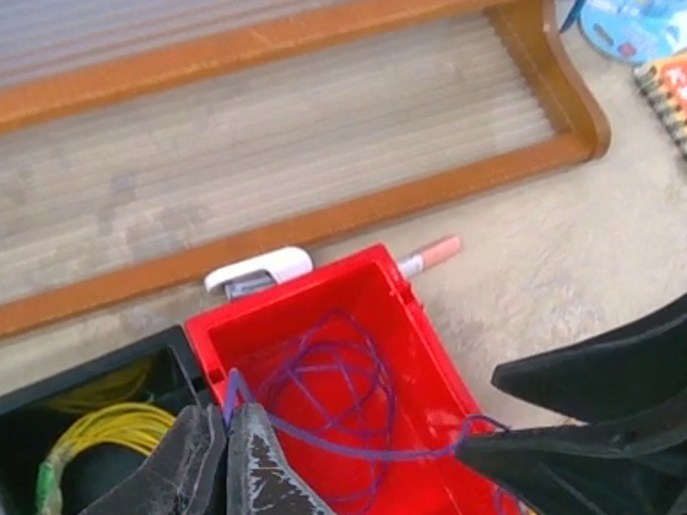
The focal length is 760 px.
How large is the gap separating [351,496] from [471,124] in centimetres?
28.2

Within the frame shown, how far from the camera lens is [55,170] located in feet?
1.665

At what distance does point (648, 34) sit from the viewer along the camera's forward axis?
0.626 metres

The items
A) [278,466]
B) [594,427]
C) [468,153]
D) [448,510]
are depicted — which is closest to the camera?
[278,466]

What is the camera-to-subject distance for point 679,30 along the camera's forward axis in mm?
630

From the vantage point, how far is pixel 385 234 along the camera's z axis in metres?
0.521

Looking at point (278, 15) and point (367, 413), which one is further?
point (367, 413)

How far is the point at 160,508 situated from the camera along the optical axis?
87mm

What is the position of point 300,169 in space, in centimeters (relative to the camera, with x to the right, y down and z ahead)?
(-3.2, -6.1, 53.4)

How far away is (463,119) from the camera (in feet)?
1.868

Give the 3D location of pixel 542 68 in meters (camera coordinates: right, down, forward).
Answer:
(0.141, -0.135, 0.571)

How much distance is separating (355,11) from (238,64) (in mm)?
69

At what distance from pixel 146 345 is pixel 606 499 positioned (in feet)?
0.741

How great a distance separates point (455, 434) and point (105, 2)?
1.082 feet

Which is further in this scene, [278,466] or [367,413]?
[367,413]

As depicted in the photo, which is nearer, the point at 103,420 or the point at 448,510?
the point at 103,420

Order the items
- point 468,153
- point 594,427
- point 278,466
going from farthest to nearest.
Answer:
point 468,153 > point 594,427 > point 278,466

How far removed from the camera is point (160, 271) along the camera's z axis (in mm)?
463

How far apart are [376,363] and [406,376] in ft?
0.112

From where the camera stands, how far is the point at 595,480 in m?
0.282

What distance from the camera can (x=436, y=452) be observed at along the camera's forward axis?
0.438m

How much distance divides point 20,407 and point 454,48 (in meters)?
0.411

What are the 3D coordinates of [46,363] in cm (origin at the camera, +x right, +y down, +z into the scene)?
(-18.3, 6.5, 45.0)
